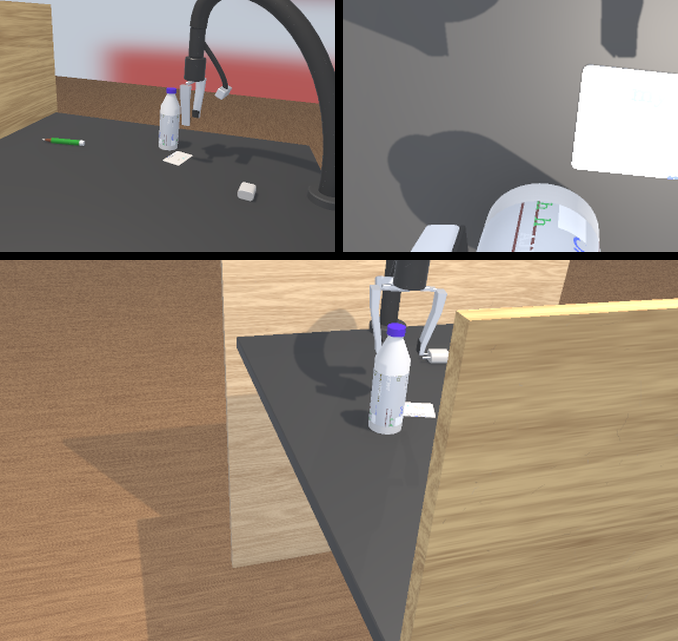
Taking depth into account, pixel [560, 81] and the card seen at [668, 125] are 5.5 cm apart.
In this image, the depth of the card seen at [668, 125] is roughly 20.4 cm.
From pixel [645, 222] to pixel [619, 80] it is 8.1 cm.
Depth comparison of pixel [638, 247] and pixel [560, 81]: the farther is pixel [638, 247].
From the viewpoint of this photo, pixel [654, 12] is 18.3 cm away.
